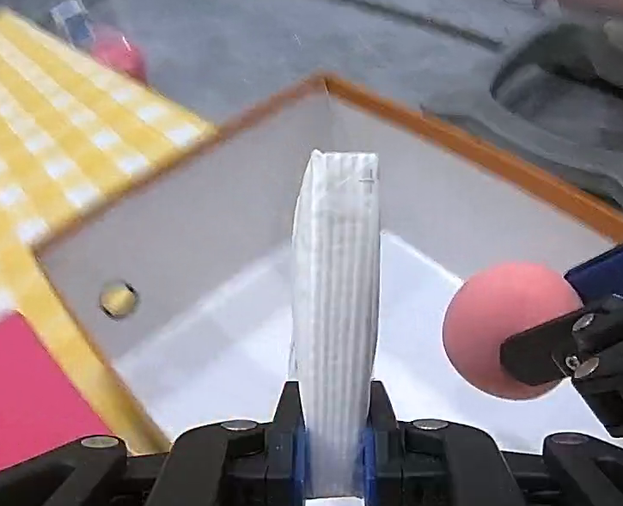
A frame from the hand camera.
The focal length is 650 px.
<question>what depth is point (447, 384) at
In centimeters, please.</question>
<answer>~34.2 centimeters.</answer>
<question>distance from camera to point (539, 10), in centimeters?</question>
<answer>~142.5 centimeters.</answer>
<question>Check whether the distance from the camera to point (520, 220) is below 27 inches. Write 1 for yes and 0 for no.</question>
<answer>1</answer>
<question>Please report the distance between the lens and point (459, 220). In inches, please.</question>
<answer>~14.2 inches.</answer>
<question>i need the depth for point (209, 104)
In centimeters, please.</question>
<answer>~136.7 centimeters.</answer>
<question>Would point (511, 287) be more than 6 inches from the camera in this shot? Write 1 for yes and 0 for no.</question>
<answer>1</answer>
